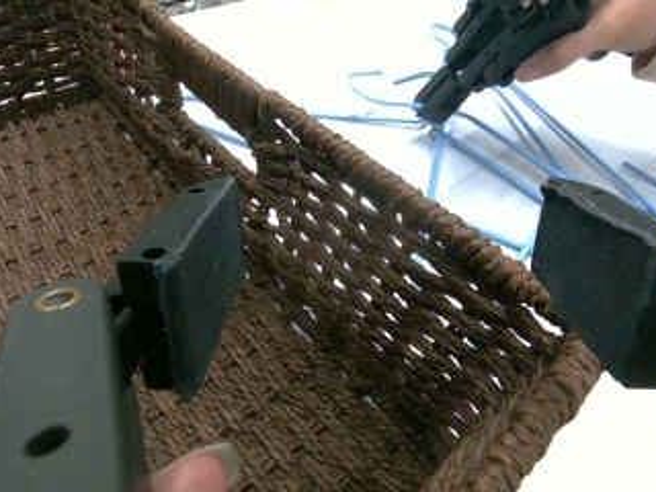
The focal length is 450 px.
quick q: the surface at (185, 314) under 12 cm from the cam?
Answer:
Yes
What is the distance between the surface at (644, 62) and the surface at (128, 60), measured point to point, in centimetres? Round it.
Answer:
~35 cm
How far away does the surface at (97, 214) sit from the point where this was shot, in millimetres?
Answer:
~276 mm
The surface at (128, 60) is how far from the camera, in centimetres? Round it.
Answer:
~27 cm
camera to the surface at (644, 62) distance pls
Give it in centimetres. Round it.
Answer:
~30 cm
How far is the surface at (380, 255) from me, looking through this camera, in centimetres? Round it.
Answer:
~16 cm
